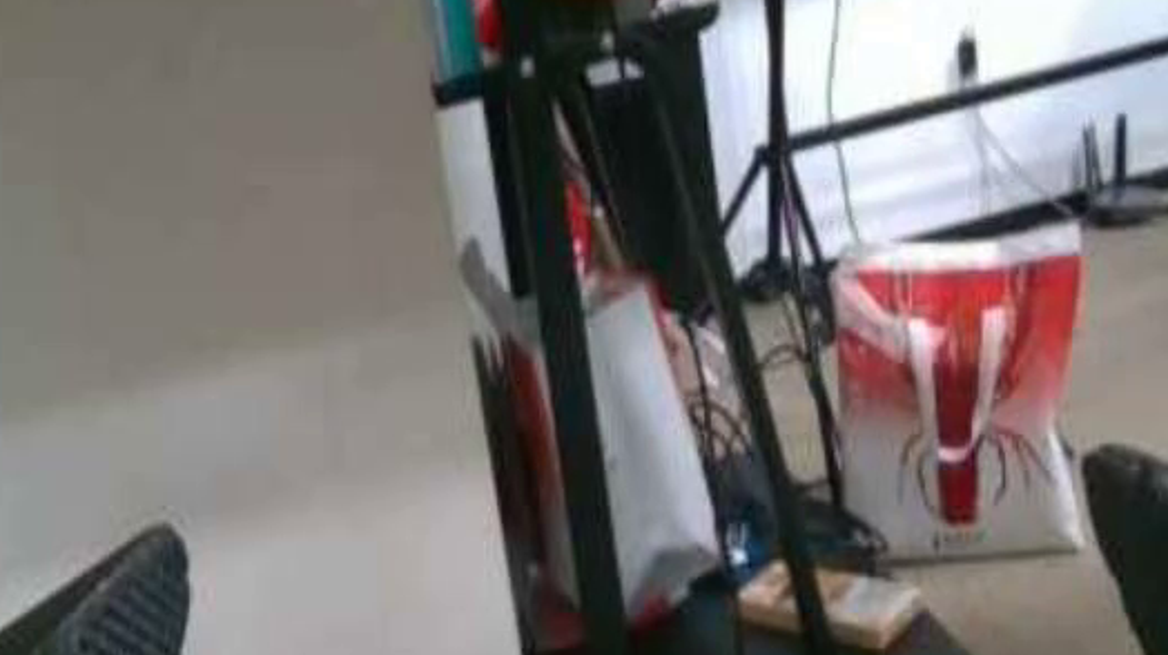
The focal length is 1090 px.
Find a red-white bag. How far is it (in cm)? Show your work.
Pixel: (957, 330)
Endpoints: (840, 399), (1062, 387)
Span in the image = sqrt((1062 - 840)^2 + (399 - 387)^2) = 222 px
Physical span ≈ 26.6 cm
Depth = focal length * physical span / span in the image = 1090 * 26.6 / 222 = 130.6 cm
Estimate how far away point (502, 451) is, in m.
1.208
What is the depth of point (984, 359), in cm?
133.2
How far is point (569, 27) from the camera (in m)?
0.979
